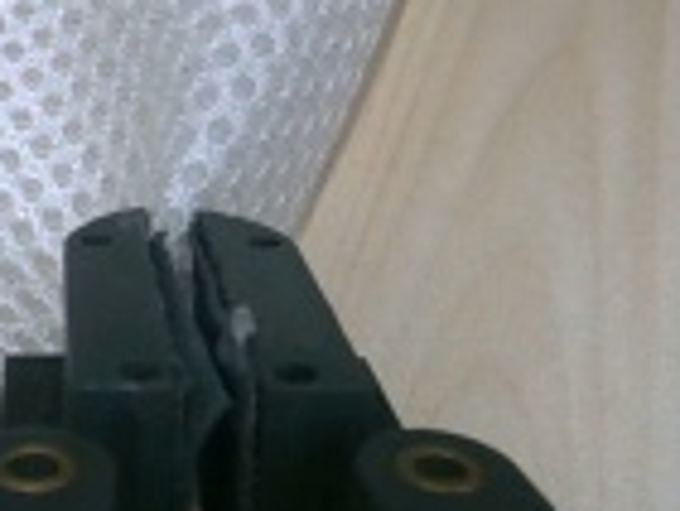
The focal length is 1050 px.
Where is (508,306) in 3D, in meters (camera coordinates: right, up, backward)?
(0.019, -0.006, -0.131)

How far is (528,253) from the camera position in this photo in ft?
0.440

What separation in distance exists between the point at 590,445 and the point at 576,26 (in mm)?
56

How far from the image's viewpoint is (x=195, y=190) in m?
0.106

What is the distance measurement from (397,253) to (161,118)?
3.4cm

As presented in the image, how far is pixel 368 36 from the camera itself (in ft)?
0.404

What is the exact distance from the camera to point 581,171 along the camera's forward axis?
0.462ft

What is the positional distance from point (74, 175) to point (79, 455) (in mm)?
45

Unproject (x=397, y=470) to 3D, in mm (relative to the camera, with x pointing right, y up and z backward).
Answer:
(3, -14, -73)

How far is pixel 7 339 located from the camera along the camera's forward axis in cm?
10.0

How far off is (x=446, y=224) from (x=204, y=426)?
54 millimetres

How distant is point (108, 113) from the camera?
113mm

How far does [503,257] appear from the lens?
5.23 inches

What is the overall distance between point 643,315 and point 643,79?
0.033 metres

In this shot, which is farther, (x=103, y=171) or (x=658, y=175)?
(x=658, y=175)

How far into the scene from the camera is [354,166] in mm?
121

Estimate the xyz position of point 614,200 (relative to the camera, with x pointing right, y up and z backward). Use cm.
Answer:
(3.3, 0.7, -14.1)

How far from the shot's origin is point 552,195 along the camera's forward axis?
138mm

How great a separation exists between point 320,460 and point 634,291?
0.069 meters
